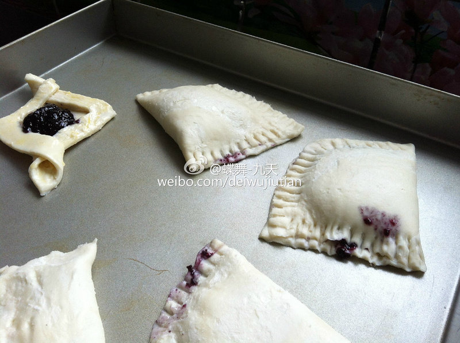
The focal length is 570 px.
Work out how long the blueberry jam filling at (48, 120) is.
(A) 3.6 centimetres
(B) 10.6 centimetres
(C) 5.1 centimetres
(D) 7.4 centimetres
A

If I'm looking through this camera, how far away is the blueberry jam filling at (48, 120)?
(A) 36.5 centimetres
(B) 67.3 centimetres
A

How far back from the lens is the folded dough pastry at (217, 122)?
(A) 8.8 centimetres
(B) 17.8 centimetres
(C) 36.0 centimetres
C

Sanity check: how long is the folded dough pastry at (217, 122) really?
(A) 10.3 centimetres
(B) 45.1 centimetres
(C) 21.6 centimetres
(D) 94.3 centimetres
A

